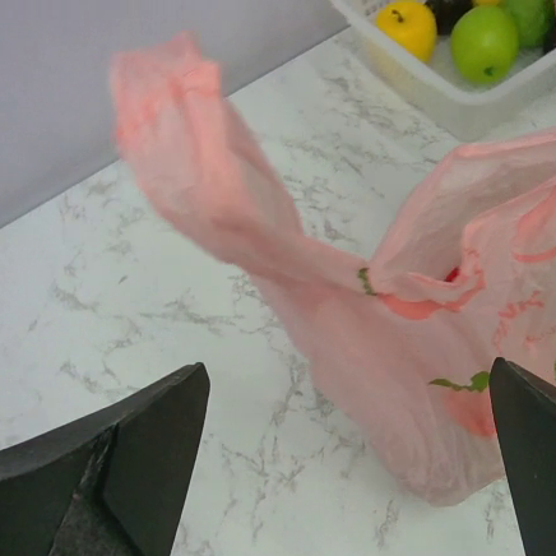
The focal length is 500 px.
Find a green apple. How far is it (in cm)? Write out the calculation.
Position in the image: (485, 41)
Edges: (450, 45), (518, 45)
Apparent span = 518 − 450 = 68 px
True span ≈ 7.6 cm
Distance from the camera = focal length × true span / apparent span = 500 × 7.6 / 68 = 55.9 cm
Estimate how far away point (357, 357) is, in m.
0.26
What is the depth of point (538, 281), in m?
0.29
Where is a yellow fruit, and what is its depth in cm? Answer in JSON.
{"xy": [408, 22], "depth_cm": 58.7}
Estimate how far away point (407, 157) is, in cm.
59.4
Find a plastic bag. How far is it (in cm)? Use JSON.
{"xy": [555, 222], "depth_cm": 28.3}
